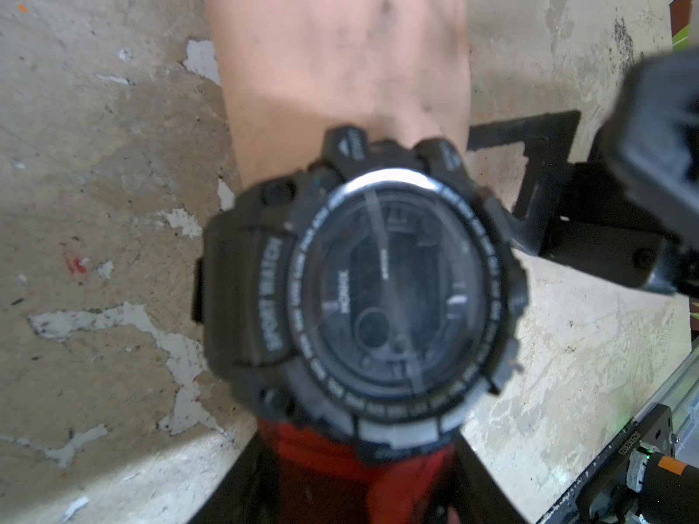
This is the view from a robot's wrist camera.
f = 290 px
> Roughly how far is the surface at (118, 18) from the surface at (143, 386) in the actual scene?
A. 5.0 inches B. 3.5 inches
A. 5.0 inches
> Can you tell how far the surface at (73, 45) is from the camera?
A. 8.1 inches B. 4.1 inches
B. 4.1 inches
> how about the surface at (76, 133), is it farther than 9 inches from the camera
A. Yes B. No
B. No
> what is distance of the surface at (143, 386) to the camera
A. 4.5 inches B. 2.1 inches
A. 4.5 inches
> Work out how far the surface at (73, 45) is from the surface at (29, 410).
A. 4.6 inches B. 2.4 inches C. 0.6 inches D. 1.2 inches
A. 4.6 inches
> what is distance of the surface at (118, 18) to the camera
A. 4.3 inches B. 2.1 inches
A. 4.3 inches
